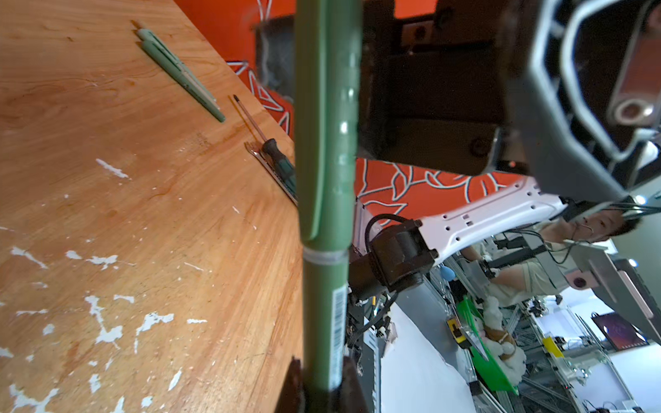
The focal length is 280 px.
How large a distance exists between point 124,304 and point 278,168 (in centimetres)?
31.0

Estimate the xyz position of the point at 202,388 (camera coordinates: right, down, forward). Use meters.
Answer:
(-0.107, 0.142, 0.225)

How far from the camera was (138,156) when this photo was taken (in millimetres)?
290

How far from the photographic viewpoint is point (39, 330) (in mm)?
167

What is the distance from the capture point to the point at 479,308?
1335 mm

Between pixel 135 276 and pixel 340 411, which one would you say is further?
pixel 135 276

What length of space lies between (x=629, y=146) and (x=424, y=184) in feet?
2.193

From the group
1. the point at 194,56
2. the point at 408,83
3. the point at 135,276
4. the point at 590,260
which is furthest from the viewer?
the point at 590,260

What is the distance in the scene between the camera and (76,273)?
19.7 centimetres

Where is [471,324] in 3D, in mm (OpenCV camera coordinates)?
(576, 454, 1174)

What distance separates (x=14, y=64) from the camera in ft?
0.777

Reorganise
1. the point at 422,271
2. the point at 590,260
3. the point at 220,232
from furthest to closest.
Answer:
the point at 590,260
the point at 422,271
the point at 220,232

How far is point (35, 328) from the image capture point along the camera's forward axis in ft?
0.545

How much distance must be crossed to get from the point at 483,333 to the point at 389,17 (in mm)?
1406

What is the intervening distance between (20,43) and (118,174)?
0.142 m

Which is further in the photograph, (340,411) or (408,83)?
(408,83)

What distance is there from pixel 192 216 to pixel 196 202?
20 mm

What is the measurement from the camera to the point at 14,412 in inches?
5.68

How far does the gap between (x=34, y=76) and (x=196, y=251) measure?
0.207 meters

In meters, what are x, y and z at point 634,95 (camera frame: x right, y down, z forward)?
(0.079, -0.027, 0.078)

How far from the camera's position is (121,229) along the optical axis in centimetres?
23.8

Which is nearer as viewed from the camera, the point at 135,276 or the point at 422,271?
the point at 135,276

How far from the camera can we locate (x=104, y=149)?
0.263 meters
